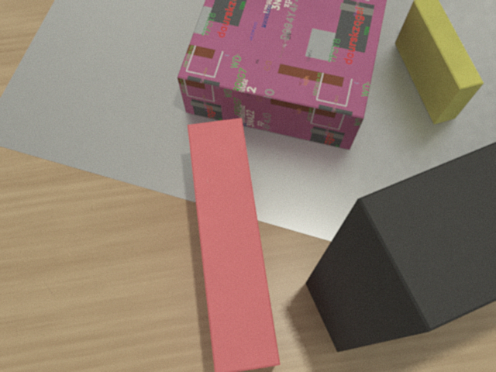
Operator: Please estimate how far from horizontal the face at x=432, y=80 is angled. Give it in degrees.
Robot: 90
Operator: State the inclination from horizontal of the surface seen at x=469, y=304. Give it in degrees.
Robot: 0
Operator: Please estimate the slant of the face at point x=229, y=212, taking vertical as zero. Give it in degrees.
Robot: 90
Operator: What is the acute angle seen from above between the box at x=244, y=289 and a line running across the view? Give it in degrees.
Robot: 82
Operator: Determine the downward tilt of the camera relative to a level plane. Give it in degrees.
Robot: 69
